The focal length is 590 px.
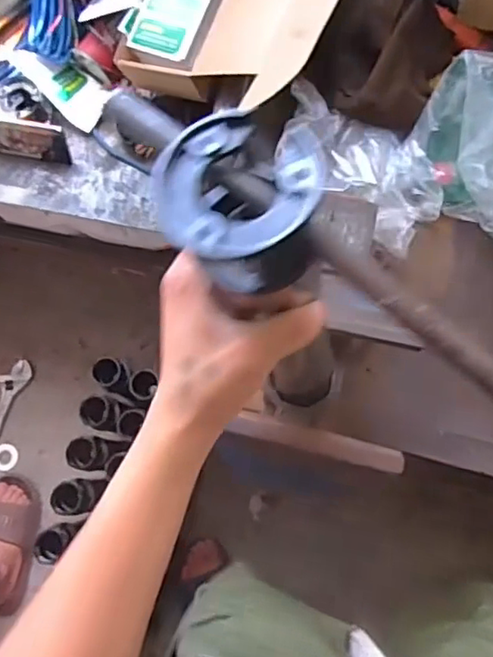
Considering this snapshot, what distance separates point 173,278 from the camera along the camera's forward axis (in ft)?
1.127

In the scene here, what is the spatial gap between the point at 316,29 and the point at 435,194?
248mm

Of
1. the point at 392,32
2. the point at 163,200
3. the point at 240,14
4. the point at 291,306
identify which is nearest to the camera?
the point at 163,200

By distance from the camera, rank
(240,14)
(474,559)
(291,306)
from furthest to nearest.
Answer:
1. (474,559)
2. (240,14)
3. (291,306)

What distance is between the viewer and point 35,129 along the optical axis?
0.881 m

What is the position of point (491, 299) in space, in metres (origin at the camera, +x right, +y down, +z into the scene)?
(0.311, -0.039, 0.747)

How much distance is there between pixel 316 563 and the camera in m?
1.321

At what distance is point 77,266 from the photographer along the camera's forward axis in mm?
1526

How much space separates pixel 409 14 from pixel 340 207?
0.288 meters

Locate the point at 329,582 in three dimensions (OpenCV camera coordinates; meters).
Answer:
(0.175, 0.532, 1.309)

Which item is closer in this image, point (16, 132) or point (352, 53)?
point (352, 53)

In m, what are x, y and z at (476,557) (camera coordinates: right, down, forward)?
(0.498, 0.489, 1.329)

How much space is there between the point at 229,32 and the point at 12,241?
1006 millimetres

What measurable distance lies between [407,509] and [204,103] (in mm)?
1005

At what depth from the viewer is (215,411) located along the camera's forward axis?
331 millimetres

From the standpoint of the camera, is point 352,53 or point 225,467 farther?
point 225,467

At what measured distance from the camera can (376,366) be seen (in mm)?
726

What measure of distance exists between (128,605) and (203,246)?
0.207m

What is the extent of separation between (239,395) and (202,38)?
66.6 centimetres

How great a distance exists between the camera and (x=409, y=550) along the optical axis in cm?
133.2

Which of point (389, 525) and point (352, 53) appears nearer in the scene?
point (352, 53)

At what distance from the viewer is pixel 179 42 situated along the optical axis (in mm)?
828

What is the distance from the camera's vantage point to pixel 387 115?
72.7 centimetres
